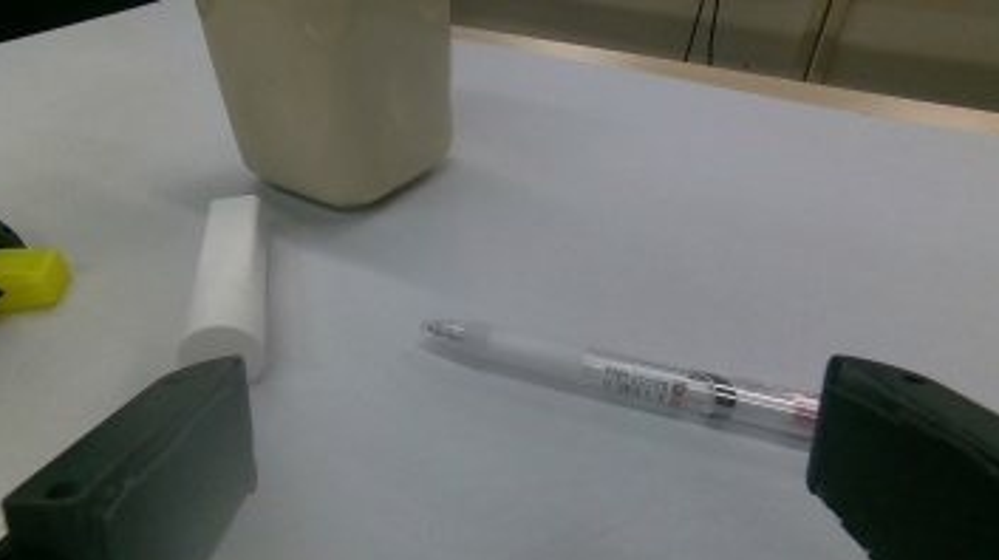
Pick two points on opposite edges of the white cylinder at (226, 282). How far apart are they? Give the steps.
True size ≈ 2.2 cm
Edges: (197, 276), (266, 291)
Apparent size = √((266 − 197)² + (291 − 276)²) = 71 px
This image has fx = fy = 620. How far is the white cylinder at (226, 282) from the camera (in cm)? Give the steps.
Depth = focal length × true size / apparent size = 620 × 2.2 / 71 = 19.2 cm
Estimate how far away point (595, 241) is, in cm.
24.5
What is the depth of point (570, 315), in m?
0.211
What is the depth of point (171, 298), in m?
0.223
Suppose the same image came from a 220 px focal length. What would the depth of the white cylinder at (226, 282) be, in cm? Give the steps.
Depth = focal length × true size / apparent size = 220 × 2.2 / 71 = 6.8 cm
